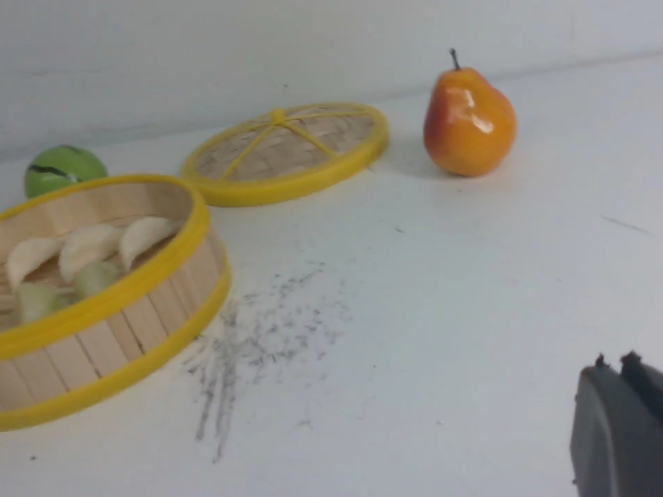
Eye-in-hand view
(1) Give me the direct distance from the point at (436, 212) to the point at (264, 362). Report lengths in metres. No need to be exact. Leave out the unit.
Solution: 0.19
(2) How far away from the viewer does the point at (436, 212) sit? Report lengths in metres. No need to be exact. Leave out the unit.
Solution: 0.50
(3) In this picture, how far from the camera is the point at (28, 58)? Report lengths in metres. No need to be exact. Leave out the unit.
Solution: 0.84
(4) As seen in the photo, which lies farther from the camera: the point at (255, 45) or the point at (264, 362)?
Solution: point at (255, 45)
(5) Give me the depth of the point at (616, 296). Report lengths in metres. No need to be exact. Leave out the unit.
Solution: 0.36
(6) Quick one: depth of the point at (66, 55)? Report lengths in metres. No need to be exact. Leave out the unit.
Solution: 0.83
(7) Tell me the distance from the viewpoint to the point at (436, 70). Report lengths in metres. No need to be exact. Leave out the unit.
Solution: 0.76
